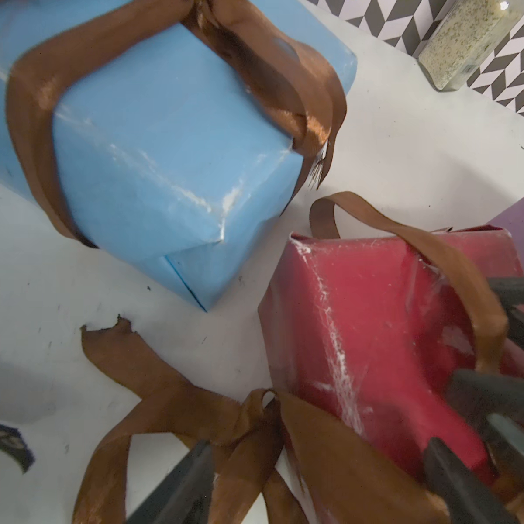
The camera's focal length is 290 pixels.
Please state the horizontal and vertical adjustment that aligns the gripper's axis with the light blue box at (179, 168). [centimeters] Left: 3.9 cm, up: 7.3 cm.
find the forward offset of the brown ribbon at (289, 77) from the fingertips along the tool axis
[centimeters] ~6.4 cm.
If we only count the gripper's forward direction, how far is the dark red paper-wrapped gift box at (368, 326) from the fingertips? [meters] ~0.027 m.
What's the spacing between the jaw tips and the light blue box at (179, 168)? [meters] ~0.092 m.
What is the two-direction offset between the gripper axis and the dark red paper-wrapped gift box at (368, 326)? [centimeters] Right: 2.7 cm, up: 2.2 cm.
